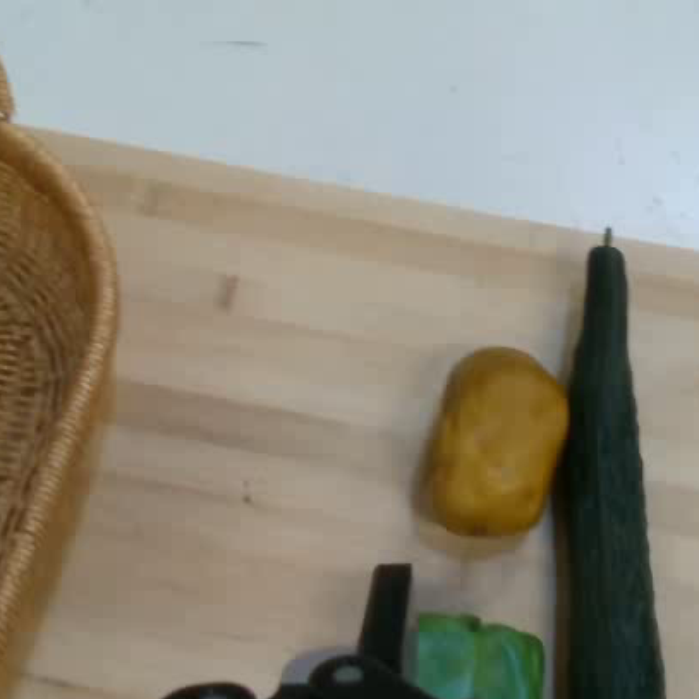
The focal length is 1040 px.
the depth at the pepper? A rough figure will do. 38cm
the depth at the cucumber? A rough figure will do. 44cm
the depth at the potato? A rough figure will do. 44cm
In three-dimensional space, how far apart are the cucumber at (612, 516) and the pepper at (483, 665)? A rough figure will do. 10cm
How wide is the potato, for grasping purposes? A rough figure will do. 6cm
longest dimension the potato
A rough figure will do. 9cm
